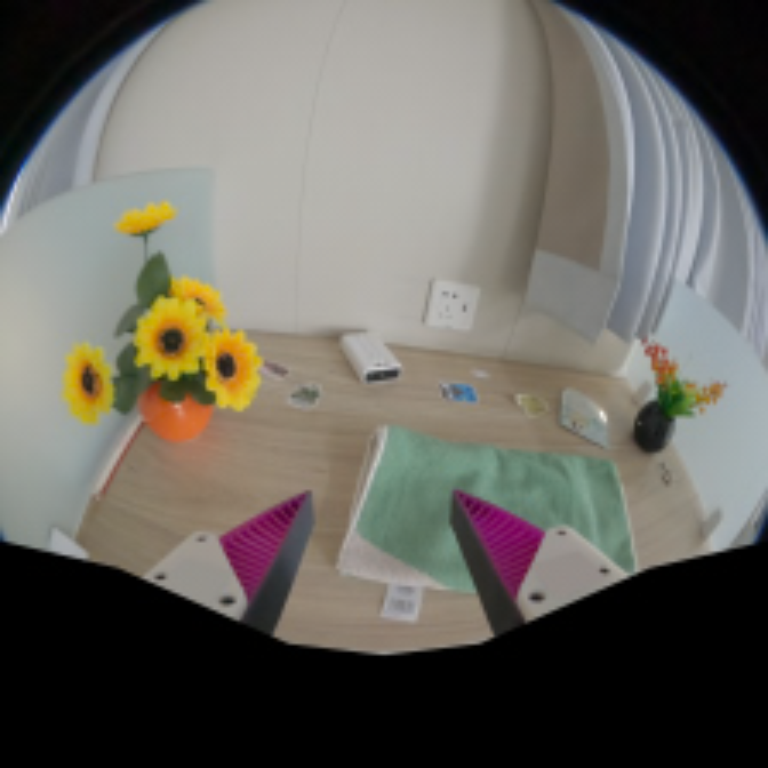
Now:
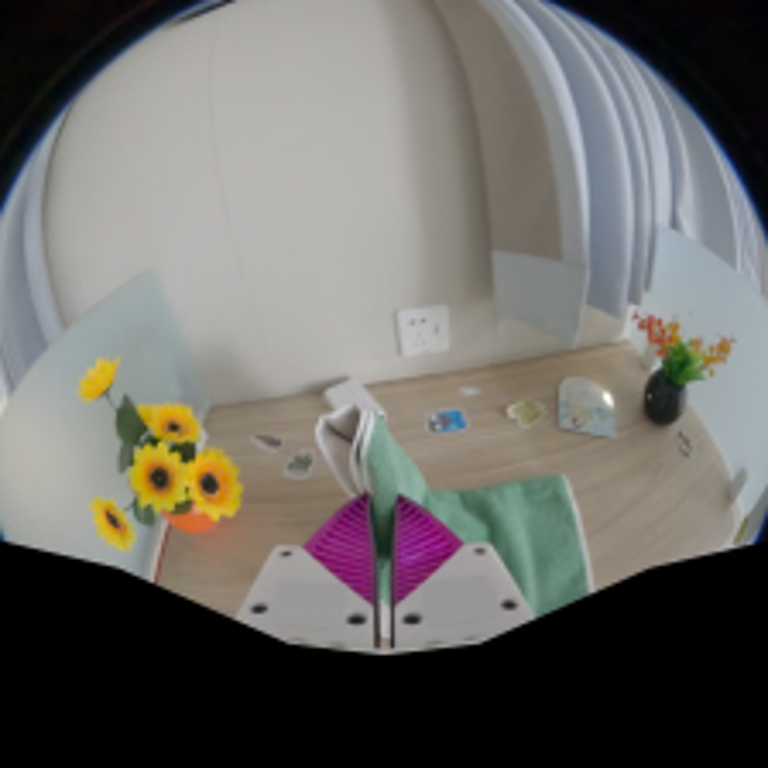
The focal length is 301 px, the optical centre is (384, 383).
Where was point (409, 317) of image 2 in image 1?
[444, 288]
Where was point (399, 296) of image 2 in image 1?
[441, 266]
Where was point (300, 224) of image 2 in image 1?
[375, 171]
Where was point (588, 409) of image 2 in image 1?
[585, 418]
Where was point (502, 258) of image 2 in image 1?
[544, 257]
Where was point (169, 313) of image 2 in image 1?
[211, 216]
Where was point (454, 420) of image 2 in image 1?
[465, 392]
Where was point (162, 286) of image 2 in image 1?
[215, 188]
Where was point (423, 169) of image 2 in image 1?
[496, 164]
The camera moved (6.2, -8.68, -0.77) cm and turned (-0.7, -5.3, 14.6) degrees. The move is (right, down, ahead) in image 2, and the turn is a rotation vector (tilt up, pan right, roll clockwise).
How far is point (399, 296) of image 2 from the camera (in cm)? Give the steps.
Same point in image 1: (441, 266)
Lens distortion: too large to triangulate
Depth ≈ 47.1 cm
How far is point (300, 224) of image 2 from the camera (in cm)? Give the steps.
Same point in image 1: (375, 171)
Lens distortion: too large to triangulate
Depth ≈ 38.4 cm
